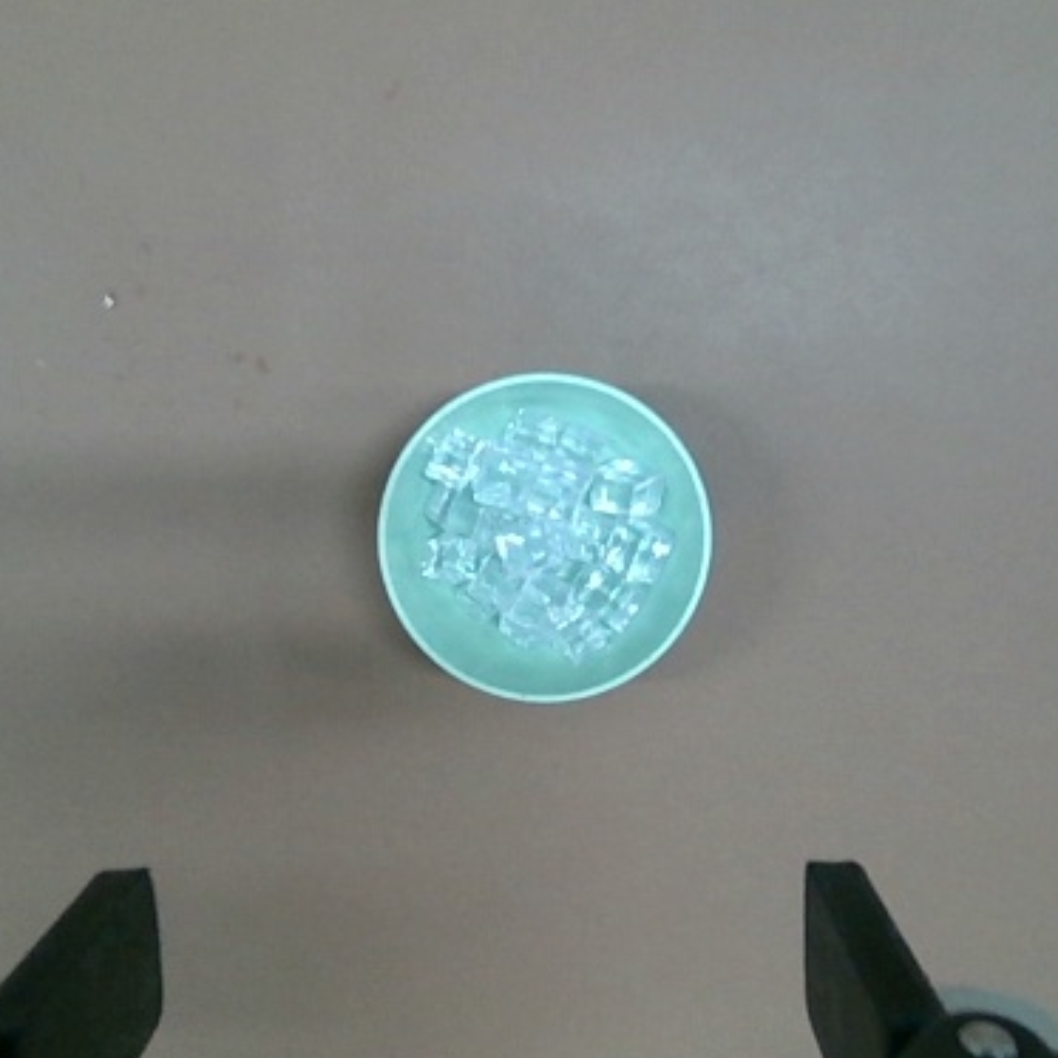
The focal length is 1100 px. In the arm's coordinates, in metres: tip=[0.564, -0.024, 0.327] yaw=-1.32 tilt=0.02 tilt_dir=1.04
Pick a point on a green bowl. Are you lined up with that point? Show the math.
Green bowl: pixel (443, 625)
Spot straight below the gripper: (529, 552)
Gap right in the image ≈ -0.036 m
Gap up in the image ≈ -0.029 m
Image right, in the arm's axes = (cos(yaw), sin(yaw)) = (cos(-1.32), sin(-1.32)) = (0.248, -0.969)
Image up, in the arm's axes = (-sin(yaw), cos(yaw)) = (0.969, 0.248)
Move = gap right × image right + gap up × image up = -0.036 × (0.248, -0.969) + (-0.029) × (0.969, 0.248) = (-0.037, 0.028) m
New position = tip + move = (0.564, -0.024) + (-0.037, 0.028) = (0.527, 0.004) m
Distance to move = √((-0.037)² + 0.028²) = 0.046 m
Lined up (within 0.02 m)? 0.046 ≥ 0.02, so no
